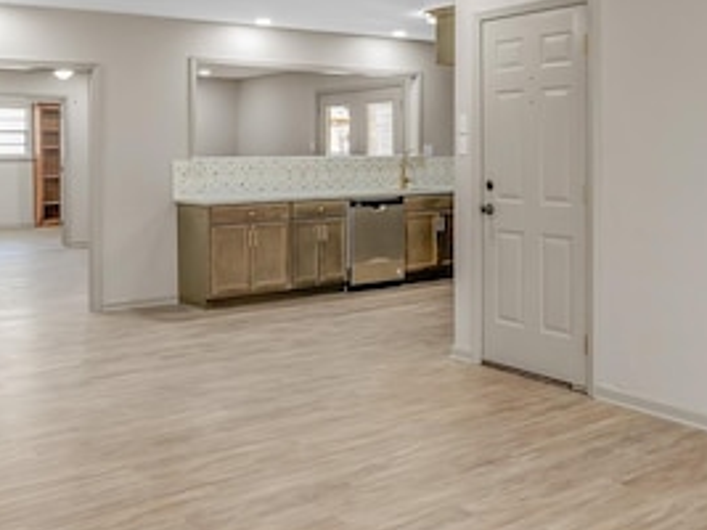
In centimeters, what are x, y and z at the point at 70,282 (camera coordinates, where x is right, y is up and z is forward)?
(-285, -16, 925)

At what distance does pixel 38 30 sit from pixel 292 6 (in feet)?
6.63

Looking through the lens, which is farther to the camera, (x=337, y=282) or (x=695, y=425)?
(x=337, y=282)

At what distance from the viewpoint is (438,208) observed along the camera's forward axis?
8.98 meters

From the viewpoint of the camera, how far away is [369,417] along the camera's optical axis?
14.8ft

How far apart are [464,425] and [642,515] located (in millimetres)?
1208

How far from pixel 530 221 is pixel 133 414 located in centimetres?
238

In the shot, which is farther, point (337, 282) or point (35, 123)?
point (35, 123)

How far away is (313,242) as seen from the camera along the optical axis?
8.12m

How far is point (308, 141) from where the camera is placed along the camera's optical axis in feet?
40.1

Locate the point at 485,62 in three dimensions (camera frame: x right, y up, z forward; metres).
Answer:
(0.80, 1.22, 5.27)

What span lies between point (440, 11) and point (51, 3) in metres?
3.06

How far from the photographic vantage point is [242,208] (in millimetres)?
7610

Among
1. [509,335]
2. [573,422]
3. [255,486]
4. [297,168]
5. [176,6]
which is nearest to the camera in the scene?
[255,486]

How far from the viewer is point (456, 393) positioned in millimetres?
4893

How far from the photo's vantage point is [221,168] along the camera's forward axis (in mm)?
8161

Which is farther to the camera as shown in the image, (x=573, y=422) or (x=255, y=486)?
(x=573, y=422)

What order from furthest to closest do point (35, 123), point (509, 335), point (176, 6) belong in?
point (35, 123), point (176, 6), point (509, 335)

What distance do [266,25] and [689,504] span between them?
6106 mm

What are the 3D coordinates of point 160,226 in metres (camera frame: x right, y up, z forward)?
(-1.65, 0.34, 7.79)

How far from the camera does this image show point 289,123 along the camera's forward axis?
12.6m

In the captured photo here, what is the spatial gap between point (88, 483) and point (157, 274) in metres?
4.26

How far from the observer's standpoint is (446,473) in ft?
12.2
